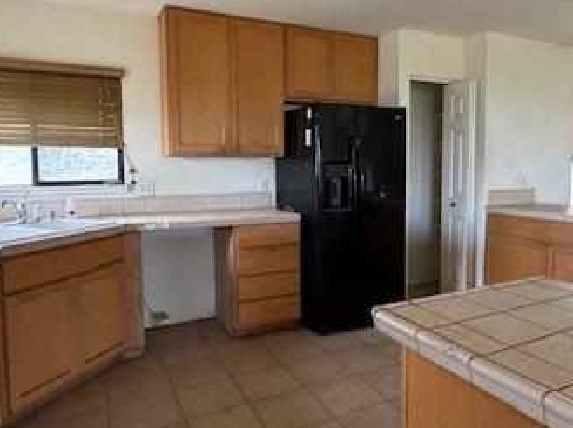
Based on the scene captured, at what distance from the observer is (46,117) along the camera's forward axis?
3098mm

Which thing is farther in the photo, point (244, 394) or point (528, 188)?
point (528, 188)

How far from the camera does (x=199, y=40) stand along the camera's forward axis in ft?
10.4

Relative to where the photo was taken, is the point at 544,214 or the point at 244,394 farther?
the point at 544,214

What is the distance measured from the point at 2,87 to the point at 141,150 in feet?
2.95

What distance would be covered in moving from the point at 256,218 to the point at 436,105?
2502mm

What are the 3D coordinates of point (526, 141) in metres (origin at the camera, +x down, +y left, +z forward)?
(-0.63, -2.10, 3.77)

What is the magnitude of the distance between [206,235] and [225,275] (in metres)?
0.40

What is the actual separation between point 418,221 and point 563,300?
11.8ft

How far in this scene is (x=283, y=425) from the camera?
2.19 meters

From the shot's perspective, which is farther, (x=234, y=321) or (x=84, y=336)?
(x=234, y=321)

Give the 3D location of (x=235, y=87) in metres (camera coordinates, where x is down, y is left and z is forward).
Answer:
(-0.92, 0.35, 3.28)

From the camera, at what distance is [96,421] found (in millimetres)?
2296

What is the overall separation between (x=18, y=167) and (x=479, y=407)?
3.16m

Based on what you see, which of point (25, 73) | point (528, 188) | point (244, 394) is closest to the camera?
point (244, 394)

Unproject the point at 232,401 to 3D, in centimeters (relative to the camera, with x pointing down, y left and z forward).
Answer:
(96, 27, 243)

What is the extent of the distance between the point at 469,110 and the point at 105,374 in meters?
3.30

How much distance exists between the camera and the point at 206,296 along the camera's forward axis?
144 inches

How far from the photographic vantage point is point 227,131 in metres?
3.29

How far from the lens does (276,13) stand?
3154mm

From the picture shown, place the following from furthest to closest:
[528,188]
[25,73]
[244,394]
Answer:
[528,188] > [25,73] > [244,394]

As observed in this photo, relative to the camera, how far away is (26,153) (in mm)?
3145

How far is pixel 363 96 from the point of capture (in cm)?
368
